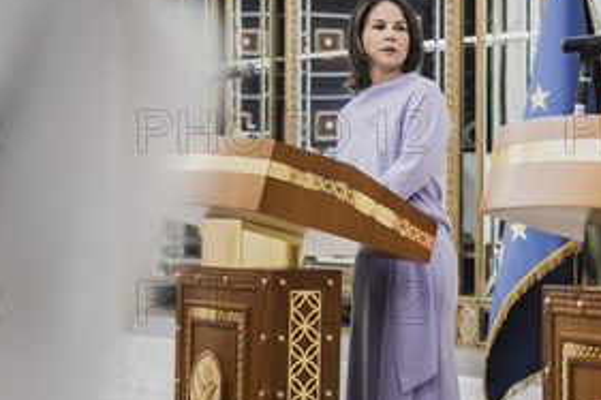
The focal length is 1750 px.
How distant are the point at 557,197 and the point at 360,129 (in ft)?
7.17

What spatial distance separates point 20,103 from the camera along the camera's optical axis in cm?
62

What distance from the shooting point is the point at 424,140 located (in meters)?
5.36

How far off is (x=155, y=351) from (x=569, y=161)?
20.7 feet

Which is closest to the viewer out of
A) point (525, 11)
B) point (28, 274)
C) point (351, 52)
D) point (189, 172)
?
point (28, 274)

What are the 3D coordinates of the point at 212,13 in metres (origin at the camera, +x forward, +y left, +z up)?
(9.02, 0.45, 0.96)

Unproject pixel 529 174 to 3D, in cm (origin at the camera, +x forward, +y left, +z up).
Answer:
(348, -46, 5)

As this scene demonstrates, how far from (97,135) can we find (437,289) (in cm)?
483

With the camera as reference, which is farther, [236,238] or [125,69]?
[236,238]

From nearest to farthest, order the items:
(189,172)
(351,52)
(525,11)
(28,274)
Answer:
(28,274), (189,172), (351,52), (525,11)

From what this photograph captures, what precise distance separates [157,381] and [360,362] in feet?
13.4

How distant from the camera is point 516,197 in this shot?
3478 mm

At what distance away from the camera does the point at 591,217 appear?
347 cm

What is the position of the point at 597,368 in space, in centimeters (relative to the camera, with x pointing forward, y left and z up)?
(372, -63, -36)

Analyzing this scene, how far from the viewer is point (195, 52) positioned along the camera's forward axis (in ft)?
2.22

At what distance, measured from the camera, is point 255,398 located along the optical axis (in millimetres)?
4903

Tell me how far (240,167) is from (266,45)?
4.18 m

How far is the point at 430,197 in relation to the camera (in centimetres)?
546

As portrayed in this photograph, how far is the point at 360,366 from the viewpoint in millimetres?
5512

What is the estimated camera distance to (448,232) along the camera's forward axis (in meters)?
5.51

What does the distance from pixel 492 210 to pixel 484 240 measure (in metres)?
3.69

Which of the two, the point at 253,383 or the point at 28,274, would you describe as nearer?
the point at 28,274

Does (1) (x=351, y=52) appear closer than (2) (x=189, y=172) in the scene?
No
